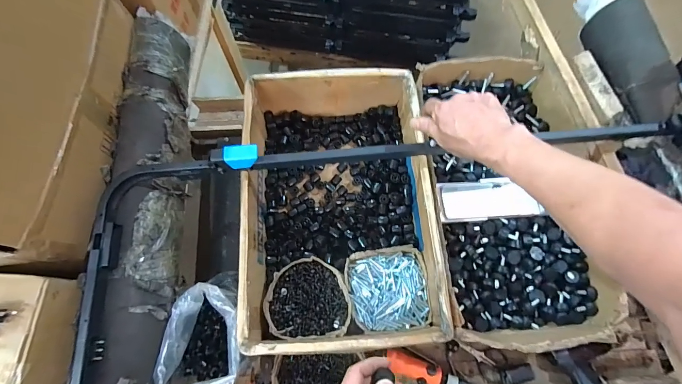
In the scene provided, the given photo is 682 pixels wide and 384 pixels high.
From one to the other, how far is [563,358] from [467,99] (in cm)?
58.7

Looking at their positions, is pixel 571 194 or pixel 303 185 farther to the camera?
pixel 303 185

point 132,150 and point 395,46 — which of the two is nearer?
point 132,150

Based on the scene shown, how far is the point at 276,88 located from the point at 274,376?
0.584 meters

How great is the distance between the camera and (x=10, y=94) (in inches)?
18.26

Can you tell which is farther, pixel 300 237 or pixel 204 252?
pixel 204 252

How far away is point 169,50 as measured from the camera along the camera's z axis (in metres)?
0.704

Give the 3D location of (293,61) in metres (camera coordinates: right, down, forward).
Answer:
(-0.245, -0.676, 1.720)

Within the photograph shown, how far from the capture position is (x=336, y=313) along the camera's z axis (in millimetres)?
636

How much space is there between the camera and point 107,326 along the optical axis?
0.507 meters

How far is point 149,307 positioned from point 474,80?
828 millimetres

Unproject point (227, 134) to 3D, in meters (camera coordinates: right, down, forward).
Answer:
(-0.286, -0.145, 0.836)

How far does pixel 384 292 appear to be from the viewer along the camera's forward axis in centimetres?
64.8

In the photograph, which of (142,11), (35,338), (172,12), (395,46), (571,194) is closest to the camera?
(571,194)

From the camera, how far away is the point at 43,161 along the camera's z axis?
53.8 cm

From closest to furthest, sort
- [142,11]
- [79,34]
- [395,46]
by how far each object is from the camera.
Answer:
1. [79,34]
2. [142,11]
3. [395,46]

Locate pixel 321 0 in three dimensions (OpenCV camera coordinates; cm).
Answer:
(-7.4, -72.8, 126.2)

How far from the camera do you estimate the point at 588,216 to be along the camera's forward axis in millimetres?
329

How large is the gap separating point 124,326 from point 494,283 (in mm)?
674

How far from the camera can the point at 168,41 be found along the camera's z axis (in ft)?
2.334

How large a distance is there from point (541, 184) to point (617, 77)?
57.8 centimetres

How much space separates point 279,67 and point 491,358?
1572mm

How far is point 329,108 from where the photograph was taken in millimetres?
789
